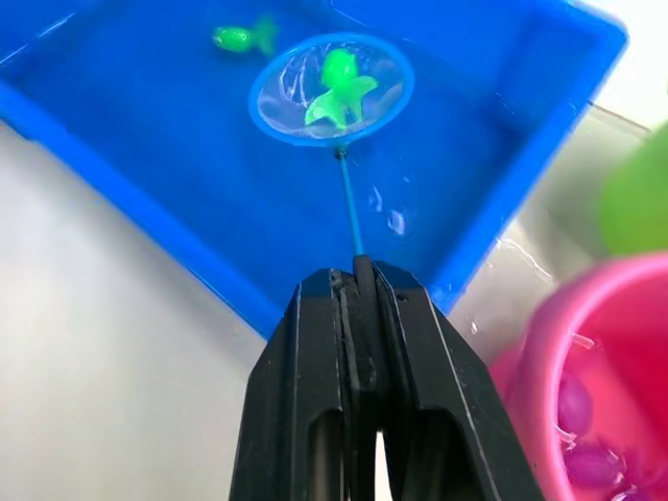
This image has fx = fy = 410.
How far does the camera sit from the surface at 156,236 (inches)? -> Around 5.8 in.
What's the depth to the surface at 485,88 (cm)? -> Around 22.7 cm.
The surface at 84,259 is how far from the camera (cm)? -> Around 22.2 cm.
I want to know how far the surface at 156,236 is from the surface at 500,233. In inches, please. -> Around 4.9 in.
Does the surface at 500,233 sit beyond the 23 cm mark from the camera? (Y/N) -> N.
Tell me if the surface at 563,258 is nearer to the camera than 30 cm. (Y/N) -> Y.
